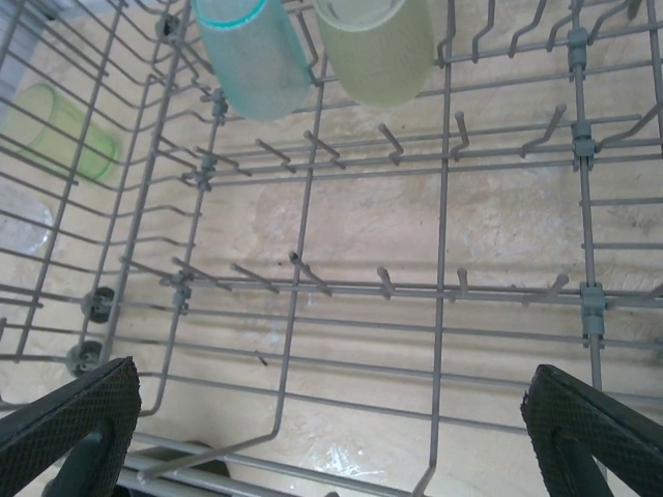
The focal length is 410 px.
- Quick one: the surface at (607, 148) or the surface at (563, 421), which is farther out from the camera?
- I think the surface at (607, 148).
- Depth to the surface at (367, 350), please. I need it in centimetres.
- The depth is 31.4 centimeters.
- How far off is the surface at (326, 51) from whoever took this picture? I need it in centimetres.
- Roughly 27.2 centimeters.
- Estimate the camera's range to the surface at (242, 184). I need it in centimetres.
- It's roughly 40.5 centimeters from the lens.
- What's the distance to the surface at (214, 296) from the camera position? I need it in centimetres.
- Estimated at 37.7 centimeters.
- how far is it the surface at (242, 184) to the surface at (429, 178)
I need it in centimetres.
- They're about 18.2 centimeters apart.
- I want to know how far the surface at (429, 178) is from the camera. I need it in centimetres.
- It's roughly 33.8 centimeters from the lens.
